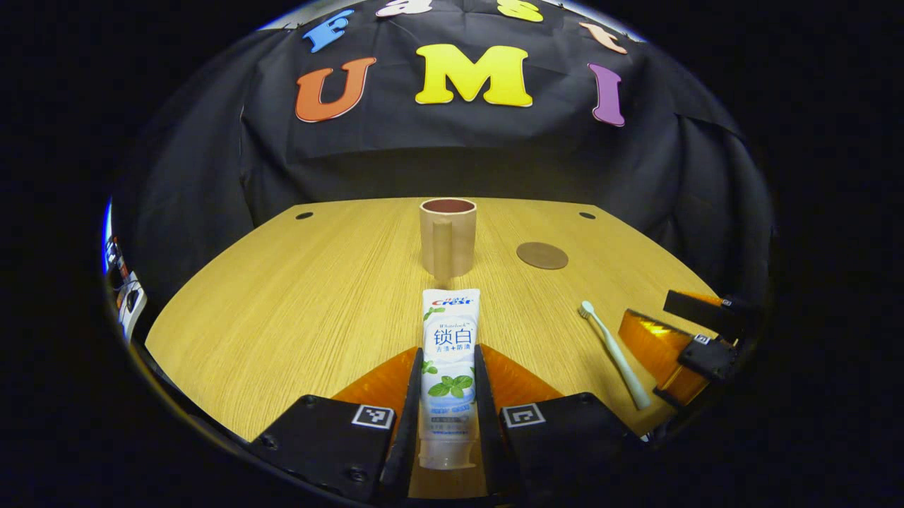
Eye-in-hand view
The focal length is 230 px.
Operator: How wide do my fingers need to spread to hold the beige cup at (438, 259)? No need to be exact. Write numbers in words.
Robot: Sixty-four millimetres
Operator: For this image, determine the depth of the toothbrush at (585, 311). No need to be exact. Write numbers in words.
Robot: Two hundred thirteen millimetres
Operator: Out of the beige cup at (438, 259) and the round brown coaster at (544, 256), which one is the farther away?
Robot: The round brown coaster
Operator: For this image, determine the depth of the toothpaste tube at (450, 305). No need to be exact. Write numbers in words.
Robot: One hundred forty-nine millimetres
